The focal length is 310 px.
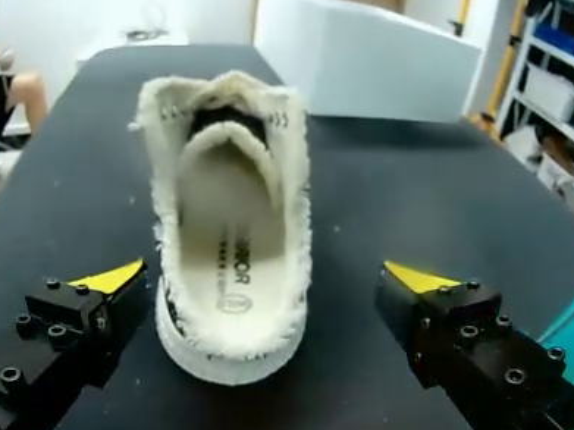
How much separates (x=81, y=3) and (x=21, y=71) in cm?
52.0

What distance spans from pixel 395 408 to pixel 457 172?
291 mm

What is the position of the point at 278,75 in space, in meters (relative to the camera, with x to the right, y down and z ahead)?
(-0.013, -0.235, 0.491)

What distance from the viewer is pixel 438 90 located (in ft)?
1.34

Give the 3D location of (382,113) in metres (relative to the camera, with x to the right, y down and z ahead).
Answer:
(0.138, -0.140, 0.413)

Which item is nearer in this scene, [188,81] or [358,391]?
[358,391]

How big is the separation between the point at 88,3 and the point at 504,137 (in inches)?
115.86

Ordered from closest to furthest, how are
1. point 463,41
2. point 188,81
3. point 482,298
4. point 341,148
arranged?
point 482,298 < point 188,81 < point 341,148 < point 463,41

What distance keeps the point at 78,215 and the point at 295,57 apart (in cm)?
36.5

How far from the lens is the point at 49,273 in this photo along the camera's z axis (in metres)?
0.15

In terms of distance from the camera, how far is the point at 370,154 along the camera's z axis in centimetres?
33.3

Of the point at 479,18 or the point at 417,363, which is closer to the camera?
the point at 417,363

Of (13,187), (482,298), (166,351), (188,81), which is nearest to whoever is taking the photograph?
(482,298)

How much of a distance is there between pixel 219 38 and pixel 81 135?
1303 millimetres

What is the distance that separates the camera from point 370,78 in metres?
0.37

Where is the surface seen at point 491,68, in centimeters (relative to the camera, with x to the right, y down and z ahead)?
(146.0, -93.5, 165.0)

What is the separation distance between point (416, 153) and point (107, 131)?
358mm

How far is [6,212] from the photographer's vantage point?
17.6cm

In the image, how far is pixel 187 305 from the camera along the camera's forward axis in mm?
117

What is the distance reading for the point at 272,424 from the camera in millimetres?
126

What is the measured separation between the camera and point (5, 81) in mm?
792

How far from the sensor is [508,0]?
1311mm

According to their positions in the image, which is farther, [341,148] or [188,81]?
[341,148]
